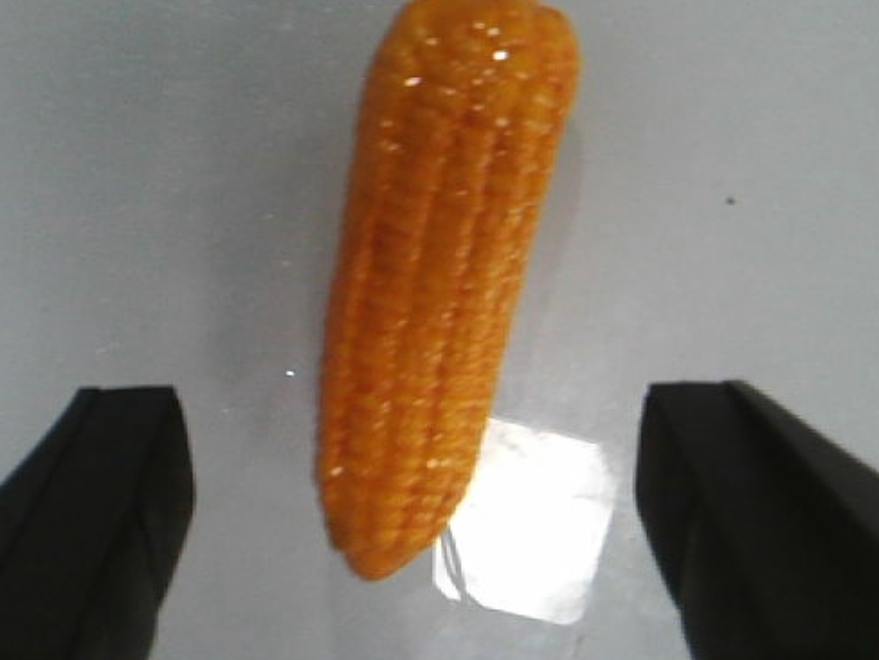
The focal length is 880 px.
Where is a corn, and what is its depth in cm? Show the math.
Pixel: (467, 96)
Edges: (340, 248), (516, 295)
Size in pixels = √((516 − 340)² + (295 − 248)²) = 182 px
Physical size ≈ 3.9 cm
Depth = focal length × physical size ÷ size in pixels = 880 × 3.9 ÷ 182 = 18.9 cm
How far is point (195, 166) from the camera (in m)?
0.224
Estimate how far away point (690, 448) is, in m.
0.097
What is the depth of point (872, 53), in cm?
22.0
